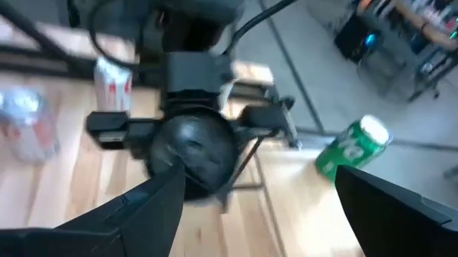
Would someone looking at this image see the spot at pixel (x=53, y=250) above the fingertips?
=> No.
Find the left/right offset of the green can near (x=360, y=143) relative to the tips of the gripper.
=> 16.6cm right, approximately.
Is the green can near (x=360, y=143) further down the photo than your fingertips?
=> No.
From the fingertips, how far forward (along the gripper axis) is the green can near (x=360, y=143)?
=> 25.3cm from the fingertips.
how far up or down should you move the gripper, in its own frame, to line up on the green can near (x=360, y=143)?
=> Go 9.0cm down.
